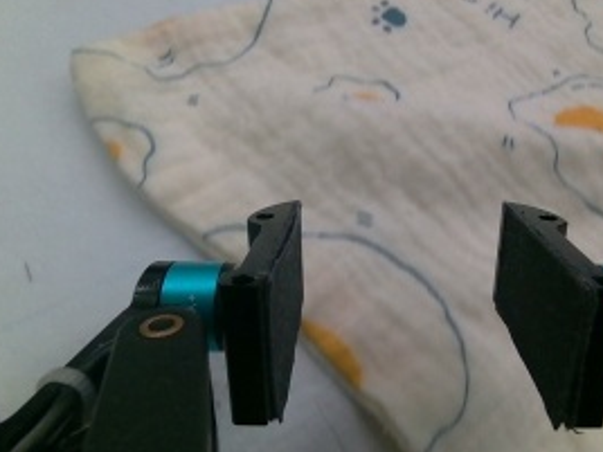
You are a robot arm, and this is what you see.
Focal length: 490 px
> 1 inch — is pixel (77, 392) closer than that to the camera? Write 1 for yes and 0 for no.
0
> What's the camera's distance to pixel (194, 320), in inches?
2.8 inches
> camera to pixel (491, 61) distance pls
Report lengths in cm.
18.8 centimeters
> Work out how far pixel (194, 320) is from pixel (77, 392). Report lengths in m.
0.017 meters
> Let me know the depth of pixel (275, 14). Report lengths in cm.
19.3 centimeters
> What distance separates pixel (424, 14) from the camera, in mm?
200 millimeters
